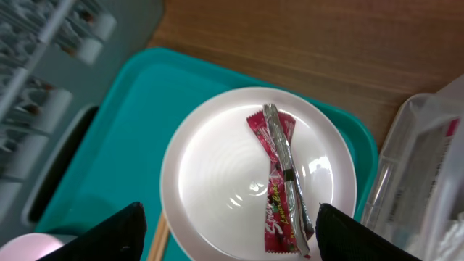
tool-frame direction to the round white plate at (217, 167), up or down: down
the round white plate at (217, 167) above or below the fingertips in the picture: above
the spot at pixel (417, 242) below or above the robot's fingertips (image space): below
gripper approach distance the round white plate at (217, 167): 5.5 inches
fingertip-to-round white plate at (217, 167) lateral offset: left by 0.6 inches
